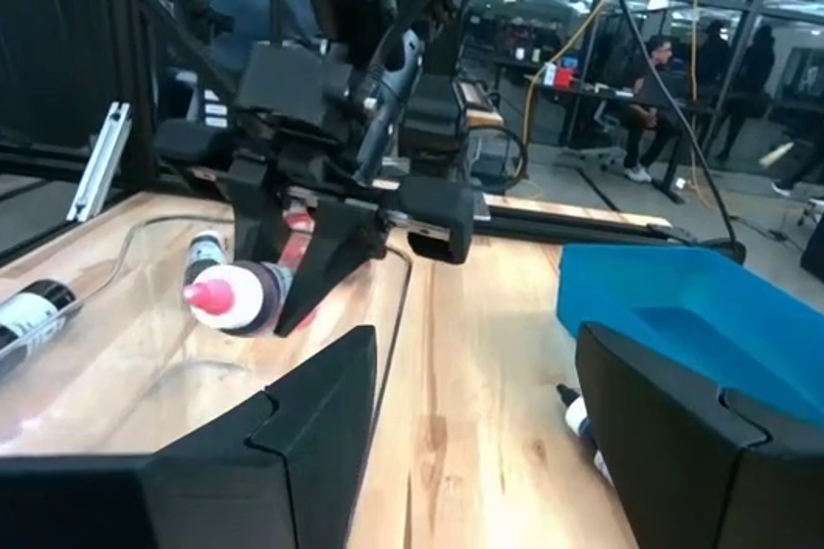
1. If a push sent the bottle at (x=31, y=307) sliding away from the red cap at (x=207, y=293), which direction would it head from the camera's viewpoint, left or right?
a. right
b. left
b
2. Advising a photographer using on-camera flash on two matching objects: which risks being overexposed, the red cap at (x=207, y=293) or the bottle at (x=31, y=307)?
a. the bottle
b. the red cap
b
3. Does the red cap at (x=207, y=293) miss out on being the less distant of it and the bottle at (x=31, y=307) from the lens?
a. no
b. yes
a
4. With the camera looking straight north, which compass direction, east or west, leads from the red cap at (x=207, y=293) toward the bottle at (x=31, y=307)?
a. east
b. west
b
